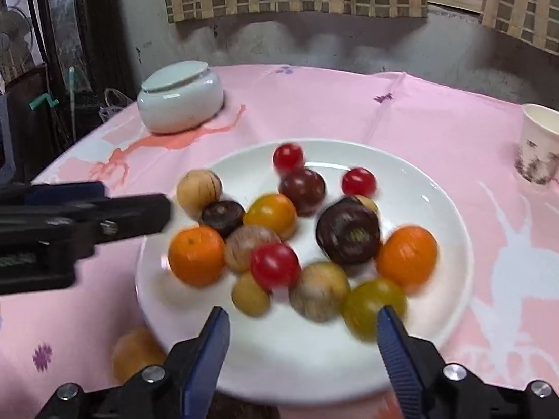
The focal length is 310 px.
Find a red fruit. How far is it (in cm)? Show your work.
Location: (273, 262)
Opposite edges: (250, 270), (299, 263)
Apparent size = sqrt((299 - 250)^2 + (270 - 263)^2) = 49 px
Physical size ≈ 3.1 cm
Distance from the camera = focal length * physical size / apparent size = 310 * 3.1 / 49 = 19.6 cm
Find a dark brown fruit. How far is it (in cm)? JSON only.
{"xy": [223, 215], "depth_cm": 25.2}
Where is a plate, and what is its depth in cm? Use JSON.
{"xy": [284, 359], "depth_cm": 18.8}
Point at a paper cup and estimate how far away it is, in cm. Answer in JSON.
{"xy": [549, 132], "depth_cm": 23.0}
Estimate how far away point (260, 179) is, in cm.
30.8
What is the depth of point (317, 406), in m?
0.17
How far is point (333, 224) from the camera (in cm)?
20.8
